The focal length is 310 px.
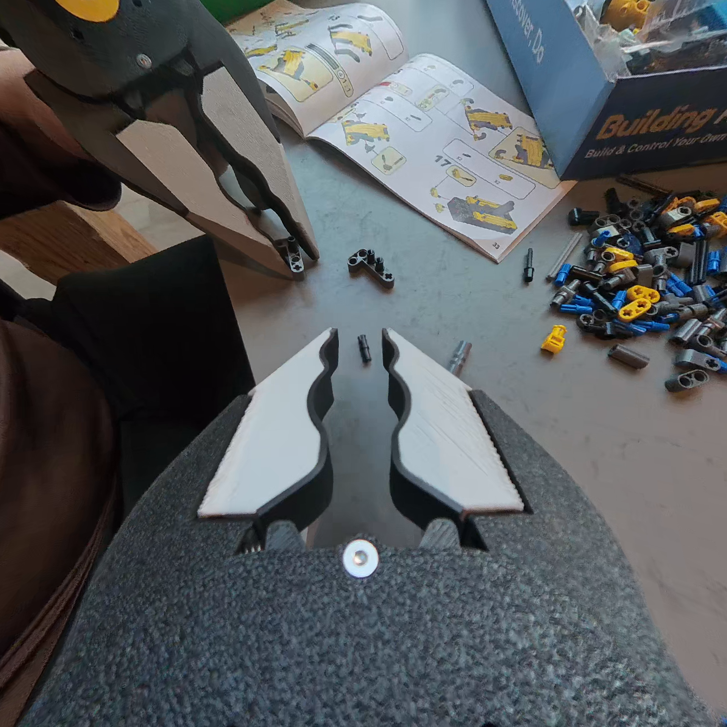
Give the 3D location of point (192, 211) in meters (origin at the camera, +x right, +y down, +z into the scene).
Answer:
(-0.089, -0.079, 0.158)

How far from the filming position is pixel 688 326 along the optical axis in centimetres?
16.4

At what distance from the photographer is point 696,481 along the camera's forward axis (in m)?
0.144

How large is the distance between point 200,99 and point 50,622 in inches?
13.09

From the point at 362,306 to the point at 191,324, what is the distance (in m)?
0.216

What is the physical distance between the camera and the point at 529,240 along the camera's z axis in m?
0.198

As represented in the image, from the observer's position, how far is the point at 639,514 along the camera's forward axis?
0.141 metres

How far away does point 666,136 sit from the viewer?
18.5 centimetres

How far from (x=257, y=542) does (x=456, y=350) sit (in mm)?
141

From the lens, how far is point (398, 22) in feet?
0.959

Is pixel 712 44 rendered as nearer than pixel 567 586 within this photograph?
No

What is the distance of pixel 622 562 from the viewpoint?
0.055 meters

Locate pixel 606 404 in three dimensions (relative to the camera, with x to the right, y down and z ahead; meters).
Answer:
(0.127, 0.021, 0.159)

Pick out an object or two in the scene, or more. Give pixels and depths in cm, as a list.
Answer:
- small black pin (364,348): 17.4 cm
- blue box (613,90): 16.0 cm

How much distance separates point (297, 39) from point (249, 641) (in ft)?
1.216

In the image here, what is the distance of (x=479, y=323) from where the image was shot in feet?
0.591

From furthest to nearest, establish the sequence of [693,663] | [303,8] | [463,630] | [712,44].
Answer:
[303,8] → [712,44] → [693,663] → [463,630]
